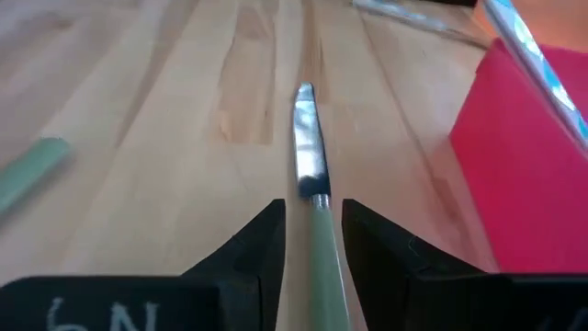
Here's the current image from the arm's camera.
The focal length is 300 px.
Between the surface at <493, 193> and the surface at <176, 90>, which is further from where the shot was taken? Answer in JSON. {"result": "surface at <176, 90>"}
Check: the green knife at <316, 213> nearer than 0.095 m to camera? Answer in JSON. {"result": false}
Estimate the true distance between the green knife at <316, 213> and the surface at <493, 193>. Answer in m. No need to be exact. Answer in JSON. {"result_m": 0.10}
